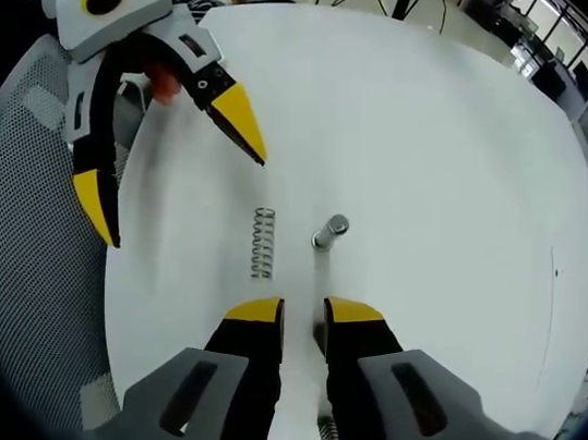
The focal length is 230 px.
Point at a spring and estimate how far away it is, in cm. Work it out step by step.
Location: (263, 219)
Endpoints: (261, 278), (264, 207)
Size in the image = sqrt((264 - 261)^2 + (278 - 207)^2) = 71 px
Actual size ≈ 5.5 cm
Distance from the camera = focal length * actual size / size in the image = 230 * 5.5 / 71 = 17.8 cm
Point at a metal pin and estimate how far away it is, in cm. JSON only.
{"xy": [336, 227], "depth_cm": 12.0}
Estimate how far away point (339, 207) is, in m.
0.19
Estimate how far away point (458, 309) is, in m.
0.16
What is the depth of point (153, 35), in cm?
9.4
